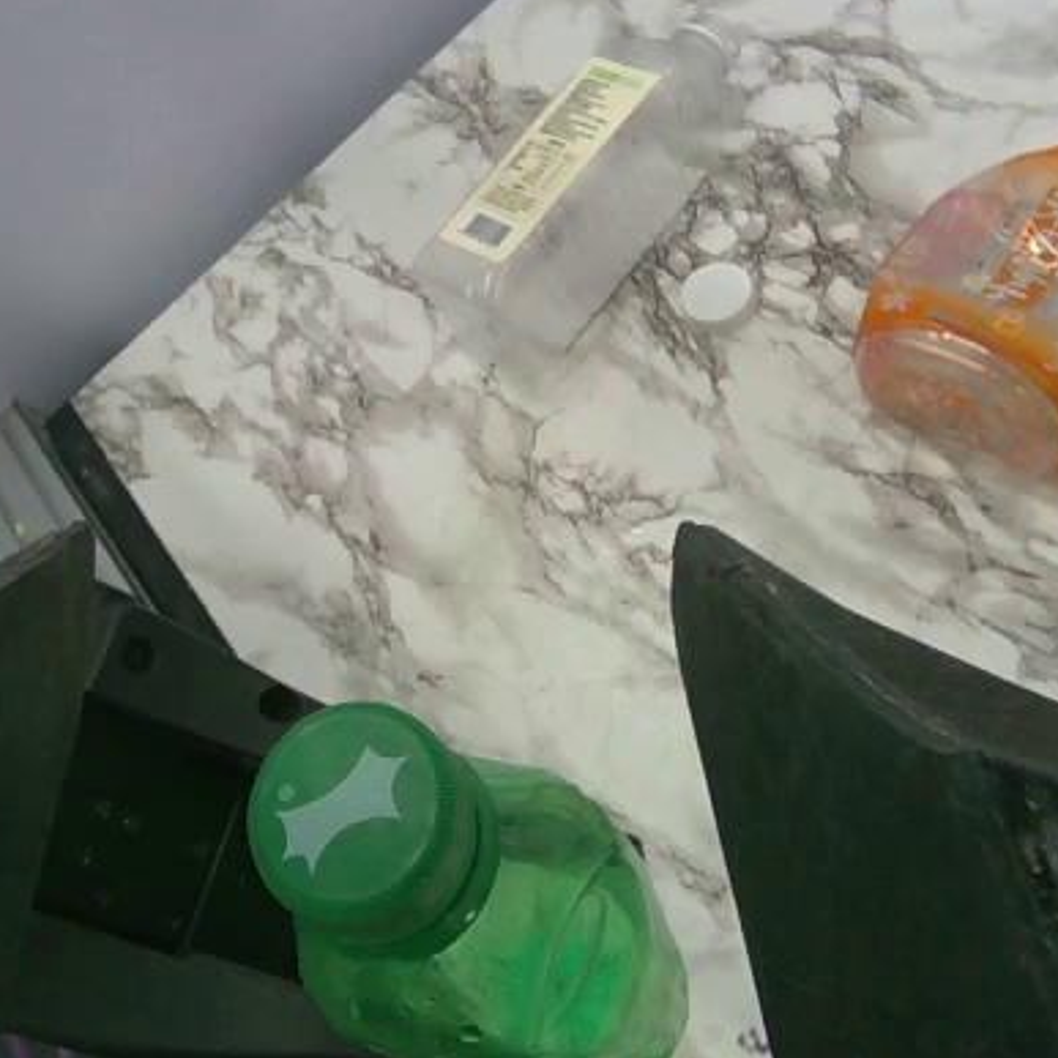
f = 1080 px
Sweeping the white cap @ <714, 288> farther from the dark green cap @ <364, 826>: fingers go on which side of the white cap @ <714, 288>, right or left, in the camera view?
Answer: Left.
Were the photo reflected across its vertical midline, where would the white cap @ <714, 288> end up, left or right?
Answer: Left.
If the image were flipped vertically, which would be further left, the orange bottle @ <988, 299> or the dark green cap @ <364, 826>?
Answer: The dark green cap.
